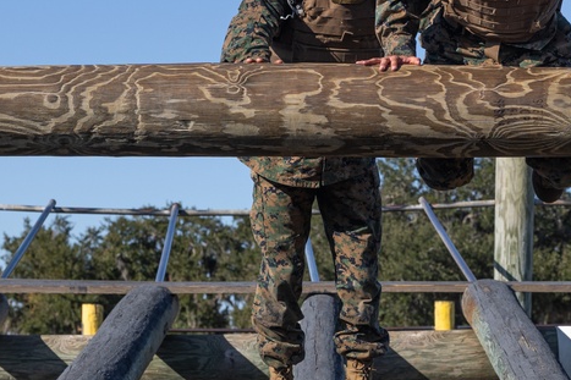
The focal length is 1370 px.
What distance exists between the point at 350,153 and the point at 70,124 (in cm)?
73

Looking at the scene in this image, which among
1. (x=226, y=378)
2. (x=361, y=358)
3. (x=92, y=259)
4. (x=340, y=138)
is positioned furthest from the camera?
(x=92, y=259)

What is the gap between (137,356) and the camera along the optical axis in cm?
629

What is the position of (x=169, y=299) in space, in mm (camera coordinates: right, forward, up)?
(-624, 7515, -594)

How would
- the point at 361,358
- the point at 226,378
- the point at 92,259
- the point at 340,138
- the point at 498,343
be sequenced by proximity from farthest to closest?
the point at 92,259
the point at 226,378
the point at 498,343
the point at 361,358
the point at 340,138

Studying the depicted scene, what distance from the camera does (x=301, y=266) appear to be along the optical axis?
4.68 meters

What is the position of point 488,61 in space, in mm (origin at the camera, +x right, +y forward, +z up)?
(705, 4731, 447)

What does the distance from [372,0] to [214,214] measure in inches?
265

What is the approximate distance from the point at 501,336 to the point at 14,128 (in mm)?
3459

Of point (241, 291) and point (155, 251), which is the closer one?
point (241, 291)

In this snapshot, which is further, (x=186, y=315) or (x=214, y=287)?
(x=186, y=315)

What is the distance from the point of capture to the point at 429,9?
189 inches

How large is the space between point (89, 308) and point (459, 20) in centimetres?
604

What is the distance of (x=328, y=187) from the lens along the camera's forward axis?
469 cm

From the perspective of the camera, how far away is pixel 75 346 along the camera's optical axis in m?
7.97

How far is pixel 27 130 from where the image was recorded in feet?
11.9

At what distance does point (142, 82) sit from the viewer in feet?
12.0

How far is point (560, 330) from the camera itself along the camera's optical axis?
24.6 feet

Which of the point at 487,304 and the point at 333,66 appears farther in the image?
the point at 487,304

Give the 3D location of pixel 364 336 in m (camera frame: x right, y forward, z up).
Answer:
(0.27, 4.74, -0.51)

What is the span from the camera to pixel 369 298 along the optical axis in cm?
474

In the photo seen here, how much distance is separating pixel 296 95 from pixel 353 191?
1.13m

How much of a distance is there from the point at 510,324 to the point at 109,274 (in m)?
24.8
